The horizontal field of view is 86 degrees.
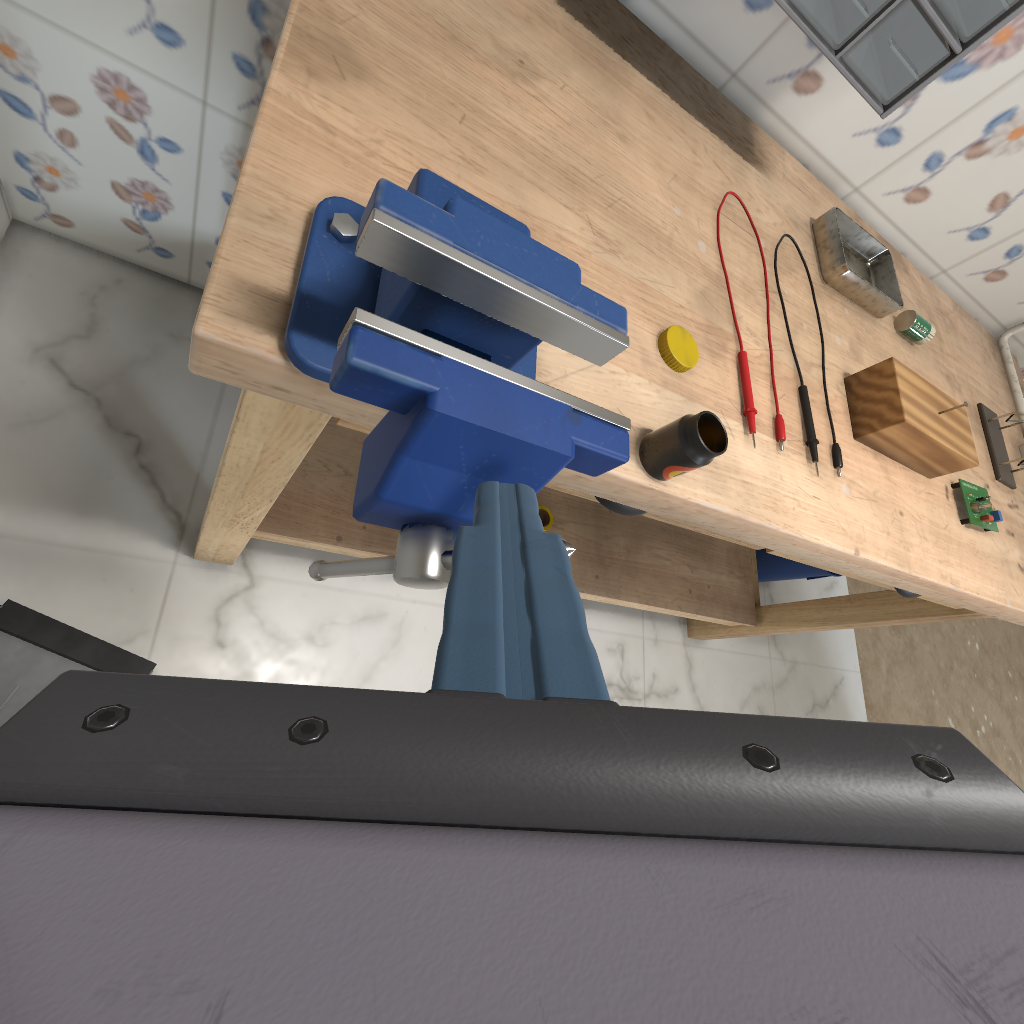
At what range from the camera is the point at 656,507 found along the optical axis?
509 millimetres

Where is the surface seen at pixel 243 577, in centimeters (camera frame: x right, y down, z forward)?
(-52.9, 12.9, 107.9)

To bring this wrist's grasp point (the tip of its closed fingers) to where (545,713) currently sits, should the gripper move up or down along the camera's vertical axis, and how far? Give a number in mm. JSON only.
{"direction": "down", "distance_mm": 28}

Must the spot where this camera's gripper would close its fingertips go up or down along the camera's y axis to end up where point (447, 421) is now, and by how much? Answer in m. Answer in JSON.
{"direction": "up", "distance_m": 0.037}

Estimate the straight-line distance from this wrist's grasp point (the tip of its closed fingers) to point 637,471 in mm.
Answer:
275

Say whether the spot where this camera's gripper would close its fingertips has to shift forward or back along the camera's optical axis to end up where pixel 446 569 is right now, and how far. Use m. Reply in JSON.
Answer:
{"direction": "forward", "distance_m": 0.067}

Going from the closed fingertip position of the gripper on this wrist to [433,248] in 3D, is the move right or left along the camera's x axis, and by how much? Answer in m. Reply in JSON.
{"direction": "left", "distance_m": 0.031}

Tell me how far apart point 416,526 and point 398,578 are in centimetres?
2.7

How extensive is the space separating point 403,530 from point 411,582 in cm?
2.7

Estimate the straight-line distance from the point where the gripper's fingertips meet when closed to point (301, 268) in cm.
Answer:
22.5

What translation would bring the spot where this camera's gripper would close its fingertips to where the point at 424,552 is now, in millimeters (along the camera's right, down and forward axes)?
(-40, 20, 63)

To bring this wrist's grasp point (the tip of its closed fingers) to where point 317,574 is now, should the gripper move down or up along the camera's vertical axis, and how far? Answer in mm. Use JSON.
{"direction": "down", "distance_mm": 36}

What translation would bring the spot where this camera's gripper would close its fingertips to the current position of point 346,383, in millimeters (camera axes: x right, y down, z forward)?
(-62, -51, 9)

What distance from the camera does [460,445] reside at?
236mm

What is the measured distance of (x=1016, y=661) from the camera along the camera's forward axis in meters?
3.03

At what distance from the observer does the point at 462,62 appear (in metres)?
0.47

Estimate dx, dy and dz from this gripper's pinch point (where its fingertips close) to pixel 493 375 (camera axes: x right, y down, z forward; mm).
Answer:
(-5, -59, 30)

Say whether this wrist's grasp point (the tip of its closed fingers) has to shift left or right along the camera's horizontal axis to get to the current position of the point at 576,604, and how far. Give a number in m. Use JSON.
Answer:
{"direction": "right", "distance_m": 0.018}

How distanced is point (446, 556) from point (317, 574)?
0.09m

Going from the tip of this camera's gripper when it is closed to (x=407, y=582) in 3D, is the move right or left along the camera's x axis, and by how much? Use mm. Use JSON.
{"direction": "left", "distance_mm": 50}
